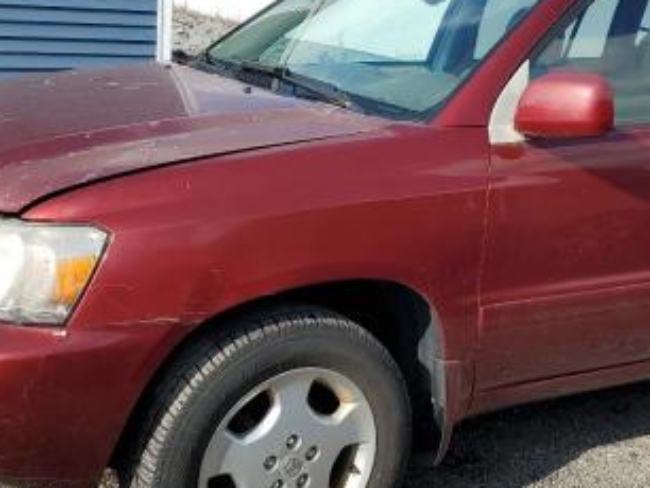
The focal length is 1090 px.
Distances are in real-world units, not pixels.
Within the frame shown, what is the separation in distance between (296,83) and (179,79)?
445 millimetres

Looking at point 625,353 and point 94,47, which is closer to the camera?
point 625,353

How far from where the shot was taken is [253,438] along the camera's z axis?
9.63ft

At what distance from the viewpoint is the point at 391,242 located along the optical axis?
2.99 m

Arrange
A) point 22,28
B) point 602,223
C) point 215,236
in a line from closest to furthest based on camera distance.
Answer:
1. point 215,236
2. point 602,223
3. point 22,28

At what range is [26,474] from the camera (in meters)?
2.76

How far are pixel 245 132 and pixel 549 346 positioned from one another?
118 centimetres

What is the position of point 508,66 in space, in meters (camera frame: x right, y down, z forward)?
(0.55, -0.53, 3.24)

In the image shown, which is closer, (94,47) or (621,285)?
(621,285)

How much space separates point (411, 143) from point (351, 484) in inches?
38.6

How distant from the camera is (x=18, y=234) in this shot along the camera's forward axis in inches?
105

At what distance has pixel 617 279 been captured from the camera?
11.4ft

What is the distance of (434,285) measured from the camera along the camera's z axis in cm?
310

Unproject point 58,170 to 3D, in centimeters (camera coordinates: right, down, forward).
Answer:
(-65, -18, 276)

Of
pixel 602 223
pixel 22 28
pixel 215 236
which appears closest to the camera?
pixel 215 236

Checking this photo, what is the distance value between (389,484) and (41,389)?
104 centimetres

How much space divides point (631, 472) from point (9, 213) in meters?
2.38

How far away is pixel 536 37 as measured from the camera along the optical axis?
10.8ft

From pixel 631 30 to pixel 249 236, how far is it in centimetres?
162

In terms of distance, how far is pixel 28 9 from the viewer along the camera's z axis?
9.36 metres

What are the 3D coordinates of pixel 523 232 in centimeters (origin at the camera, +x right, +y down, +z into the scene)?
(59, -3, 322)

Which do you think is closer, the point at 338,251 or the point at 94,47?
the point at 338,251

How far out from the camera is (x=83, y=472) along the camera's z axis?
2793 millimetres
